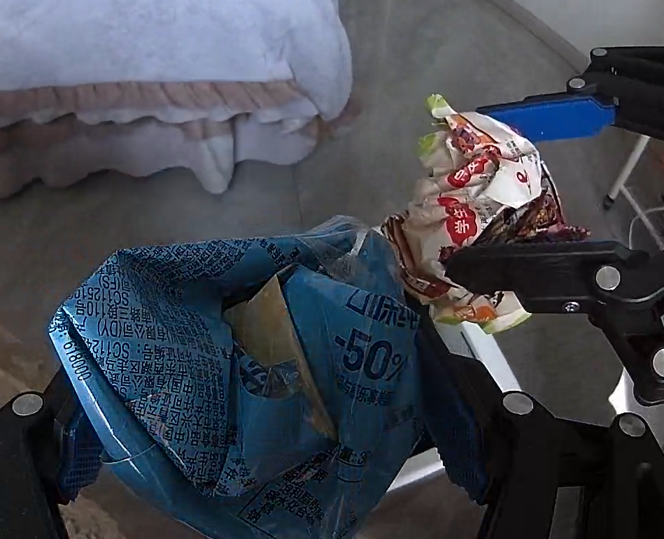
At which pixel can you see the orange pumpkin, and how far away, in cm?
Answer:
Not found.
